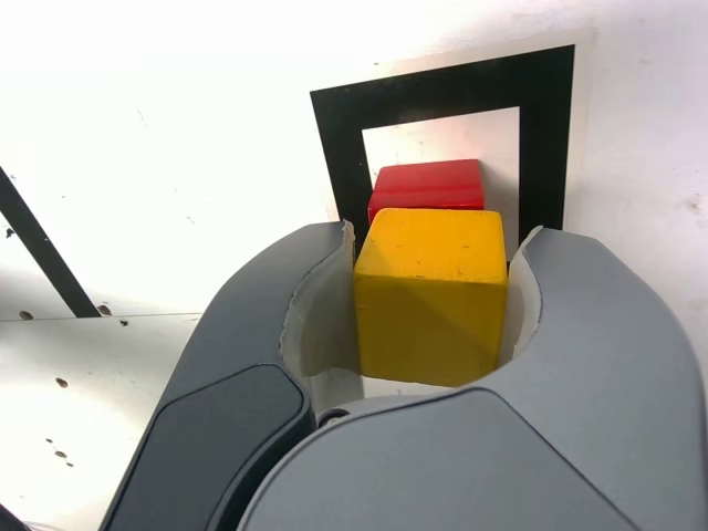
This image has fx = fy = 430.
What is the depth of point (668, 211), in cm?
17.3
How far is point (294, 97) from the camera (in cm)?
17.4
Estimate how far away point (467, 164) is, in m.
0.171
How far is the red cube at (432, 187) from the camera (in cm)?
15.2
